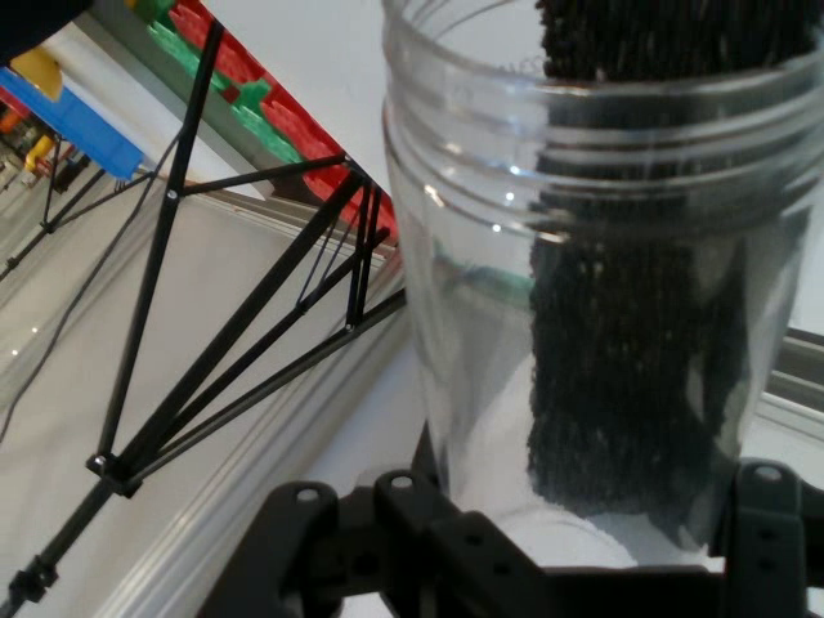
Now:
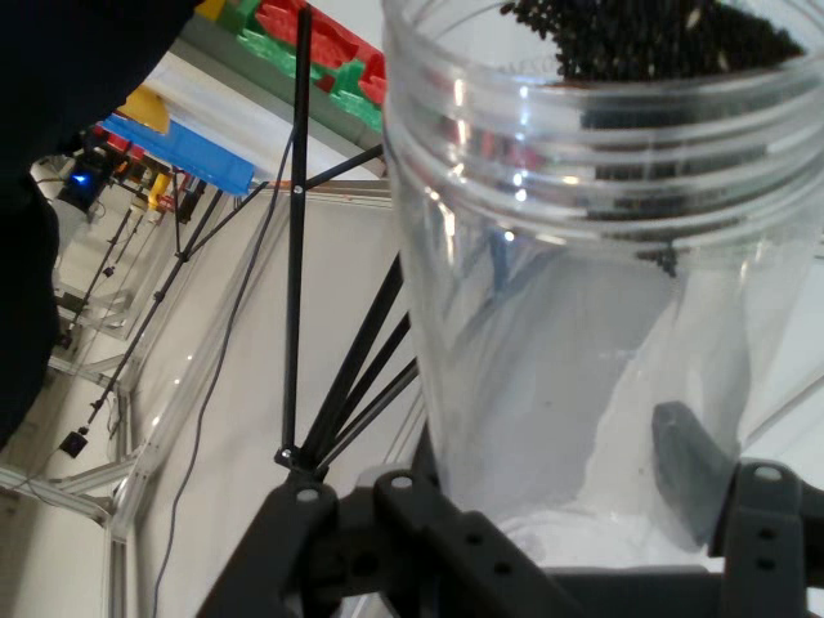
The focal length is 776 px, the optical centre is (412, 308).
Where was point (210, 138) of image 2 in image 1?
[103, 115]
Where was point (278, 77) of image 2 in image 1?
[181, 76]
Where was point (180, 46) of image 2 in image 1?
[88, 21]
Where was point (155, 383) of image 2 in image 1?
out of view
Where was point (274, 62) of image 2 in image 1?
[181, 61]
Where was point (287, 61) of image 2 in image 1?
[193, 63]
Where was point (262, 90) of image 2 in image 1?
[162, 85]
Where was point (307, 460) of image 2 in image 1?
[120, 470]
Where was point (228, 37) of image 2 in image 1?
[139, 25]
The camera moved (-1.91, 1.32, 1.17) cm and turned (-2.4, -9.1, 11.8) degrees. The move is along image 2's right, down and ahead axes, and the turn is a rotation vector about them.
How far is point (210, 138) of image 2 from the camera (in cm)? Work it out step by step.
Same point in image 1: (103, 115)
Lens distortion: small
Corrected for the turn = (103, 115) rotated by (2.4, 9.1, -11.8) degrees = (201, 144)
Shift in x = 201 - 210 = -9 px, too small to triangulate
Depth by eye ~ 188.0 cm
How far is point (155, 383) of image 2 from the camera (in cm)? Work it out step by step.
Same point in image 1: out of view, so can't triangulate
Depth by eye ~ 415.2 cm
